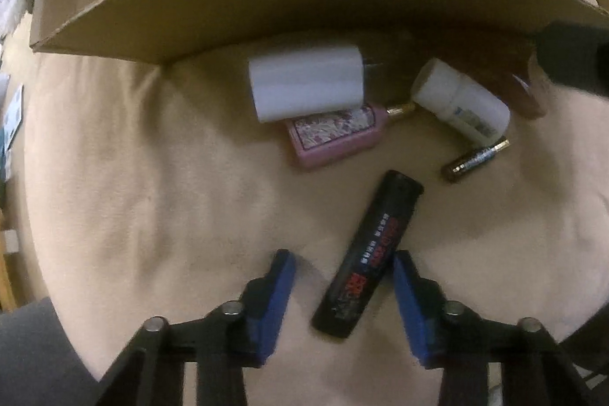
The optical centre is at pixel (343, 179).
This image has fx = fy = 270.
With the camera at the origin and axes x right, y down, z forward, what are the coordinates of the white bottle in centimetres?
(5.4, -3.7, 11.0)

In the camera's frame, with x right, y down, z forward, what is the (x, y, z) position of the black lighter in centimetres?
(1.2, 2.9, 11.2)

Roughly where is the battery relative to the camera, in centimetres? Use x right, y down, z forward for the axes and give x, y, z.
(6.7, -1.2, 12.5)

